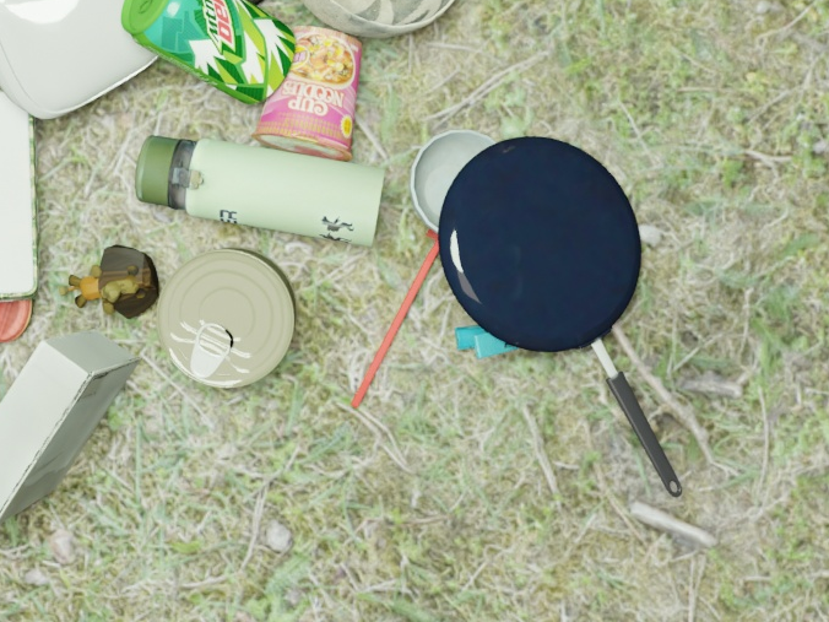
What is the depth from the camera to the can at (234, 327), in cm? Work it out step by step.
Edges: (225, 249), (225, 389)
True size parallel to the image plane ≈ 13.3 cm
Apparent size = 389 - 249 = 140 px
Focal length ≈ 1130 px
Depth = focal length · true size / apparent size = 1130 · 13.3 / 140 = 107.3 cm
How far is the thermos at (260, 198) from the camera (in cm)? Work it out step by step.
Edges: (136, 166), (380, 209)
True size parallel to the image plane ≈ 23.3 cm
Apparent size = √((380 - 136)² + (209 - 166)²) = 248 px
Depth = focal length · true size / apparent size = 1130 · 23.3 / 248 = 106.2 cm
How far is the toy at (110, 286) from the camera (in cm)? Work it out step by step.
Edges: (61, 288), (159, 288)
True size parallel to the image plane ≈ 9.5 cm
Apparent size = 159 - 61 = 98 px
Depth = focal length · true size / apparent size = 1130 · 9.5 / 98 = 109.5 cm
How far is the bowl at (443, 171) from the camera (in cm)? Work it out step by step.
Edges: (486, 135), (426, 227)
True size parallel to the image plane ≈ 10.2 cm
Apparent size = √((486 - 426)² + (227 - 135)²) = 110 px
Depth = focal length · true size / apparent size = 1130 · 10.2 / 110 = 104.8 cm
